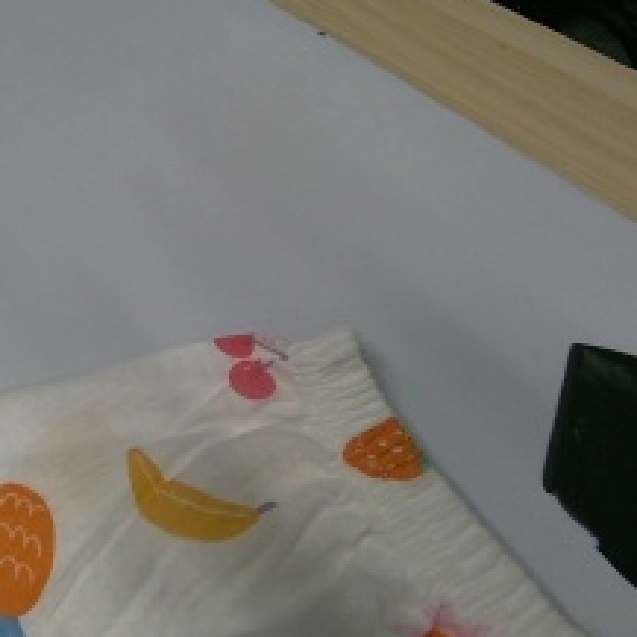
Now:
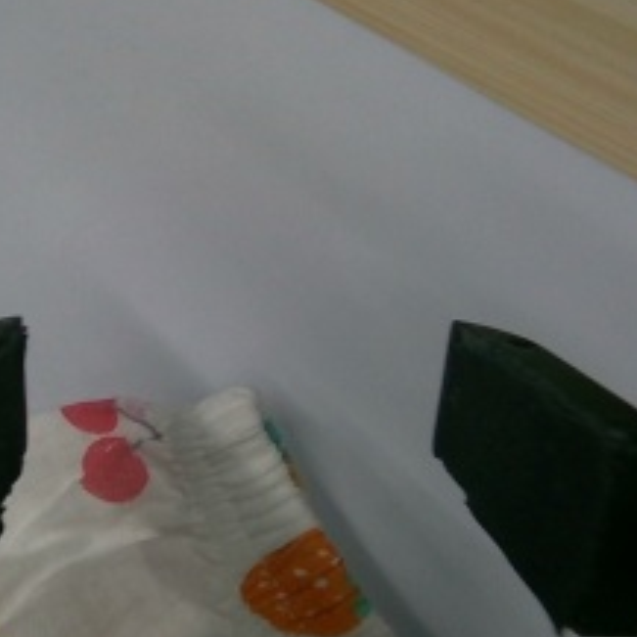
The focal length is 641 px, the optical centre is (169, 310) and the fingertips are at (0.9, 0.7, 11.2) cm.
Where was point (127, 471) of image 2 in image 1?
[262, 382]
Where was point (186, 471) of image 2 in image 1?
[305, 381]
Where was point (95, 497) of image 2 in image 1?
[239, 397]
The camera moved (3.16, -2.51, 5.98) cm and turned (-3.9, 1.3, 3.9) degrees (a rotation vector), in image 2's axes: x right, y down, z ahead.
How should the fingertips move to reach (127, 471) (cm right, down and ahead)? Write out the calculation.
Same point in image 1: (262, 382)
Lens distortion: small
Corrected for the turn = (262, 382) rotated by (3.9, -1.3, -3.9) degrees = (250, 332)
Disparity in y = 332 − 471 = -139 px
Pixels from centre = 332 − 310 = 22 px
Depth = (focal length × move down − pixels from centre × move ahead) ÷ disparity = (641 × (-2.51) − 22 × 5.98) ÷ (-139) = (-1608.91 − 131.56) ÷ (-139) = -1740.47 ÷ (-139) = 12.5 cm
Right of the camera = (x − centre x) × depth ÷ focal length = (127 − 169) × 12.5 ÷ 641 = -0.8 cm
Down from the camera = (y − centre y) × depth ÷ focal length = (471 − 310) × 12.5 ÷ 641 = 3.1 cm
From the fingertips = (right, down, depth) − fingertips = (-0.8, 3.1, 12.5) − (0.9, 0.7, 11.2) = (-1.7, 2.4, 1.3) cm
Between the fingers? no
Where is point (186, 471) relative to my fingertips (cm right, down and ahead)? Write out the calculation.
Same point in image 1: (305, 381)
Lens distortion: small
Corrected for the turn = (305, 381) rotated by (3.9, -1.3, -3.9) degrees = (292, 328)
Disparity in y = 328 − 471 = -143 px
Pixels from centre = 328 − 310 = 18 px
Depth = (focal length × move down − pixels from centre × move ahead) ÷ disparity = (641 × (-2.51) − 18 × 5.98) ÷ (-143) = (-1608.91 − 107.64) ÷ (-143) = -1716.55 ÷ (-143) = 12.0 cm
Right of the camera = (x − centre x) × depth ÷ focal length = (186 − 169) × 12.0 ÷ 641 = 0.3 cm
Down from the camera = (y − centre y) × depth ÷ focal length = (471 − 310) × 12.0 ÷ 641 = 3.0 cm
From the fingertips = (right, down, depth) − fingertips = (0.3, 3.0, 12.0) − (0.9, 0.7, 11.2) = (-0.6, 2.3, 0.8) cm
Between the fingers? no
